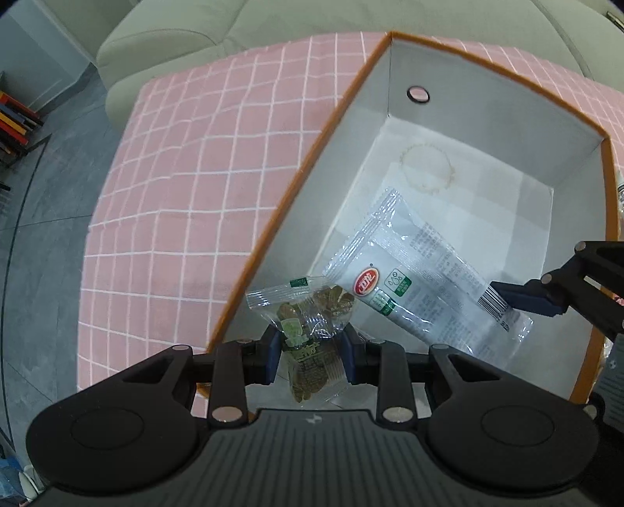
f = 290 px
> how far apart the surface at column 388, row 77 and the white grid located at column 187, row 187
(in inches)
9.3 inches.
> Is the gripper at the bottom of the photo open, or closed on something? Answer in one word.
Closed
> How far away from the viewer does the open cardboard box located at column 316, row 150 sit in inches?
6.2 inches.
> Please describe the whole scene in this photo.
A black gripper reaches over an open white box with brown edges, holding a small clear packet with brown contents between its jaws. A larger white packet with a red oval logo lies in the box. The box sits on a pink tablecloth with a white grid pattern, with a pale green sofa behind it and a grey floor to the left.
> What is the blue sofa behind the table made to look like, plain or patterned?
It's plain, but pale green, not blue.
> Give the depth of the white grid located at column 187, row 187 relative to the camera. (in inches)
11.6 inches.
